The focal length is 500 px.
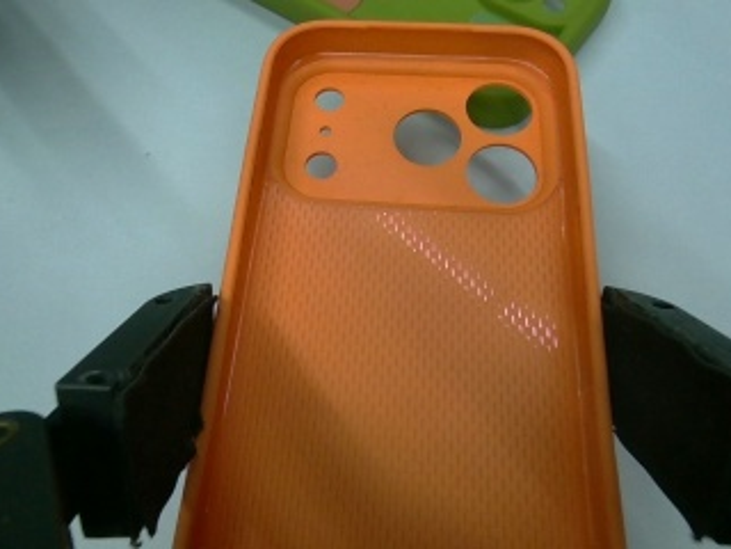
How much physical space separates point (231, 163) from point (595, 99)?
117 millimetres

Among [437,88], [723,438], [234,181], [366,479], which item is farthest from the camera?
[234,181]

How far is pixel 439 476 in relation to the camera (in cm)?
8.1

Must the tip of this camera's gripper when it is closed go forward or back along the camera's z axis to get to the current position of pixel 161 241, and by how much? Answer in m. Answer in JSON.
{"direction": "forward", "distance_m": 0.035}

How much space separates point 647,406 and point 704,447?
0.011m

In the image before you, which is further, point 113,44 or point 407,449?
point 113,44

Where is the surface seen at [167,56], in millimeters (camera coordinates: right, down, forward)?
(-70, -77, 174)

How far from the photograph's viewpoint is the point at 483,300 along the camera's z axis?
9.2 centimetres

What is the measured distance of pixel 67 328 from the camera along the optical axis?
140mm

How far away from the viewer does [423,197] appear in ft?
0.331

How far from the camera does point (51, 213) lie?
15.4cm

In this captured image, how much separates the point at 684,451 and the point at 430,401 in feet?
0.119

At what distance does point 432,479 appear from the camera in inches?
3.17

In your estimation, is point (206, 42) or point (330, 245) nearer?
point (330, 245)

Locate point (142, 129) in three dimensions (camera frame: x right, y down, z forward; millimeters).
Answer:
(-74, -48, 163)

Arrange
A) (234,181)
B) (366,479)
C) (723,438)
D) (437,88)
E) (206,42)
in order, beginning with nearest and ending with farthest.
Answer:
(723,438) → (366,479) → (437,88) → (234,181) → (206,42)

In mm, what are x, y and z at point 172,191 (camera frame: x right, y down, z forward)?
(-60, -26, 154)

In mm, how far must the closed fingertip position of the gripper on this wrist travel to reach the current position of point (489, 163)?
64

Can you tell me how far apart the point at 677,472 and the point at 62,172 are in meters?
0.178

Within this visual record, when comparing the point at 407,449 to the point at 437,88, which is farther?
the point at 437,88

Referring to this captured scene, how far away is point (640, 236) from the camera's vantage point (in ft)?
0.462

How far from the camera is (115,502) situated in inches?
2.28

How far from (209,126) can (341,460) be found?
0.122 m

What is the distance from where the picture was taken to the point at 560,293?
0.092 metres

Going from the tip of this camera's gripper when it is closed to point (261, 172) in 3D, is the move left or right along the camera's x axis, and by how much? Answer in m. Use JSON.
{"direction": "left", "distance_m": 0.027}

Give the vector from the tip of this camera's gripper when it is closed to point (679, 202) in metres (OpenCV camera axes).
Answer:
(0.084, -0.027, 0.031)
